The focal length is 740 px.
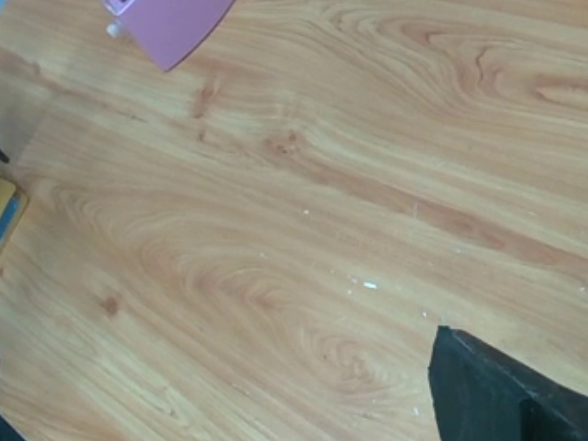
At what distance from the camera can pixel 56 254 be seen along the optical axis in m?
0.575

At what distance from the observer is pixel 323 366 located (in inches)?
17.20

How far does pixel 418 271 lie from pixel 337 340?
0.204 ft

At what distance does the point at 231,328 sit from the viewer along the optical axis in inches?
18.69

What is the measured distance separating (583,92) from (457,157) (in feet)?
0.251

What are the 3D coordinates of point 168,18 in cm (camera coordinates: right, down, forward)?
(-9.7, -15.3, 56.2)

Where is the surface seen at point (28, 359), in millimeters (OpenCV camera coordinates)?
(-203, 106, 547)

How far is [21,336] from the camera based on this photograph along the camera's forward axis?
1.830ft

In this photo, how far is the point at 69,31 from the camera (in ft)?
2.216

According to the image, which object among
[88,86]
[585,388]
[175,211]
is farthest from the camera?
[88,86]

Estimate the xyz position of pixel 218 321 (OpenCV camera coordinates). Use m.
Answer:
(-0.050, 0.066, 0.481)

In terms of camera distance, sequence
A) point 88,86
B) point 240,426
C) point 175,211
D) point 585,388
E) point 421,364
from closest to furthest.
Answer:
point 585,388, point 421,364, point 240,426, point 175,211, point 88,86

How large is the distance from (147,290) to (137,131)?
0.139m

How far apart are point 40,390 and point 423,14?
377 mm

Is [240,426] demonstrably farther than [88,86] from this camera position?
No

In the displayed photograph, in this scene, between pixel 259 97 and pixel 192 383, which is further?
pixel 259 97

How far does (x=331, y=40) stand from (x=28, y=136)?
294 millimetres

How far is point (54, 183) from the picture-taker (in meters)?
0.608

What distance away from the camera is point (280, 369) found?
44.8cm

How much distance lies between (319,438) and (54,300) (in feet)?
0.820

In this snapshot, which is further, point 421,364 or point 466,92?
point 466,92

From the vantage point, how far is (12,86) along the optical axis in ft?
2.257

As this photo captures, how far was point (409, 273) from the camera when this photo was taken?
434 millimetres
